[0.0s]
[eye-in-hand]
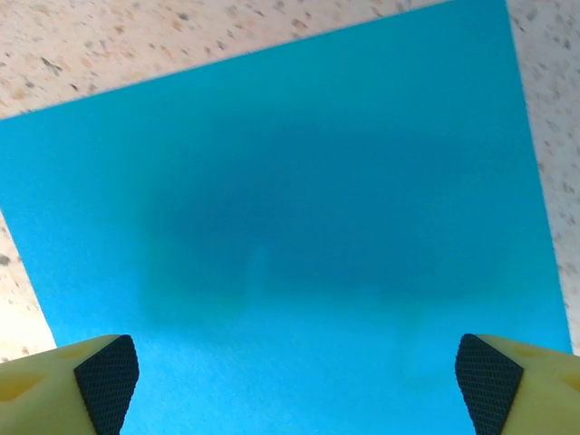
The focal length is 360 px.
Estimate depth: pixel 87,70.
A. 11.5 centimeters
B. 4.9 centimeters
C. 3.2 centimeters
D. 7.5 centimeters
A

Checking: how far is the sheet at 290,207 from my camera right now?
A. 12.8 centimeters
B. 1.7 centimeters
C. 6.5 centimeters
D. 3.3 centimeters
A

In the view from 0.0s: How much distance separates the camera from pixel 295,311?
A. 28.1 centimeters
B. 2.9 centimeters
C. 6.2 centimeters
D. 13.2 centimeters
D

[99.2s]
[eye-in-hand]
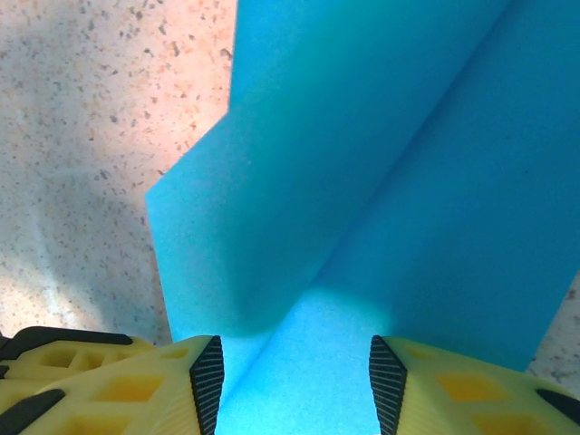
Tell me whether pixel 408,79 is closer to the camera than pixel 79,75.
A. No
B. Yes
B

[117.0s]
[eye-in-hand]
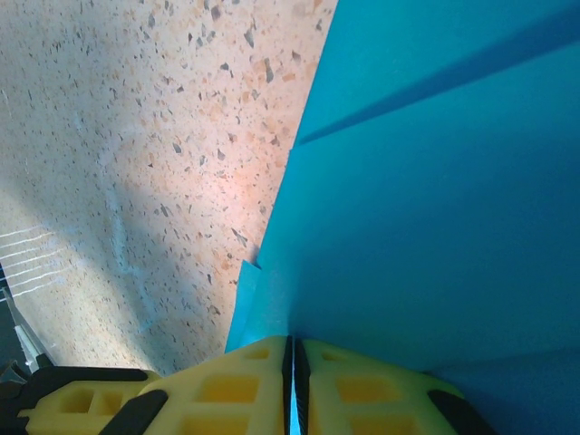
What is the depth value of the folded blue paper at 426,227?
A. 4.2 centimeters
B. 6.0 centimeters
B

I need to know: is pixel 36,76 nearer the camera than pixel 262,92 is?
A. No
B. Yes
A

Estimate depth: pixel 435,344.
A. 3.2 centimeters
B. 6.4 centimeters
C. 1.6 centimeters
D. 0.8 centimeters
B

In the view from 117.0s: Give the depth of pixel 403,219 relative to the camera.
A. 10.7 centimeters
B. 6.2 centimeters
B

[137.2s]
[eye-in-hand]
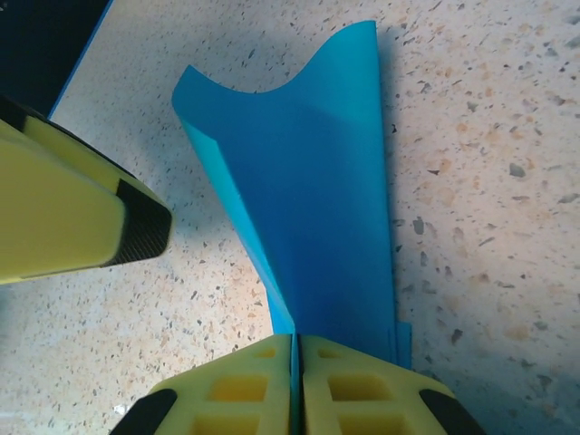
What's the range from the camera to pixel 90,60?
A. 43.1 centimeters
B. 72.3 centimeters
A

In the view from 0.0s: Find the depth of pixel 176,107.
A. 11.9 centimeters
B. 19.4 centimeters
A

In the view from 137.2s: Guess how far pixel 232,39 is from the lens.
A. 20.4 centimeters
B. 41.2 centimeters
A

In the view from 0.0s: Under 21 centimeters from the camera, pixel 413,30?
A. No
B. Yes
B

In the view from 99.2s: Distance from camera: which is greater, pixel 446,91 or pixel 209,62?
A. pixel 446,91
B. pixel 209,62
B

